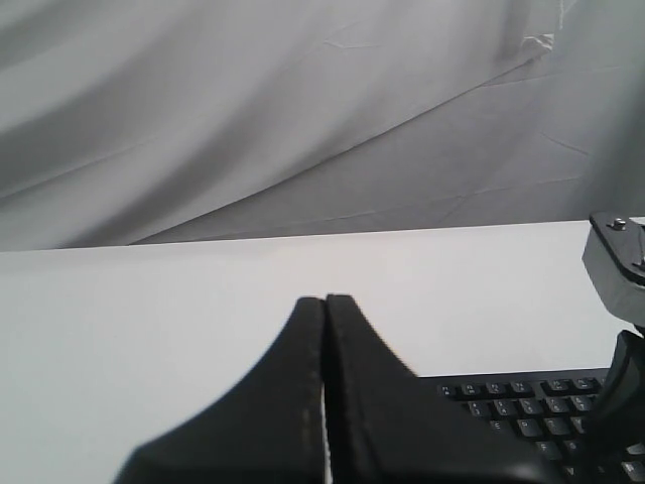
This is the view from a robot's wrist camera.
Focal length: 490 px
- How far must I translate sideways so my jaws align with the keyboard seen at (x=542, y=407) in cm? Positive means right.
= +11.2
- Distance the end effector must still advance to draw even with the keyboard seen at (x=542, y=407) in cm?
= 10.6
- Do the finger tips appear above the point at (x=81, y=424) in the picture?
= yes
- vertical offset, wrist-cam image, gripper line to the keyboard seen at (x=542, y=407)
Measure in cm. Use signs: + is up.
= -10.9
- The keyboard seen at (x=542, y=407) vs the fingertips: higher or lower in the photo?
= lower
